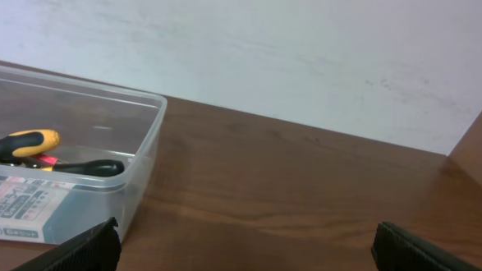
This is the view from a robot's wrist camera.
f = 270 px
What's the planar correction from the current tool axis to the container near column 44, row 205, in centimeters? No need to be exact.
20 centimeters left, 9 centimeters down
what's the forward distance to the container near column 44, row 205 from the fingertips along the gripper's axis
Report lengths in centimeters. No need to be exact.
About 14 centimeters
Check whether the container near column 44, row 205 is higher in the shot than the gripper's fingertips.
Yes
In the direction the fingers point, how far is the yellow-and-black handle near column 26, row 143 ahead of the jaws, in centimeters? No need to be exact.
About 20 centimeters
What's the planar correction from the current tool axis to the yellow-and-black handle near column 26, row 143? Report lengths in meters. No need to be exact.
0.25 meters left, 0.05 meters down
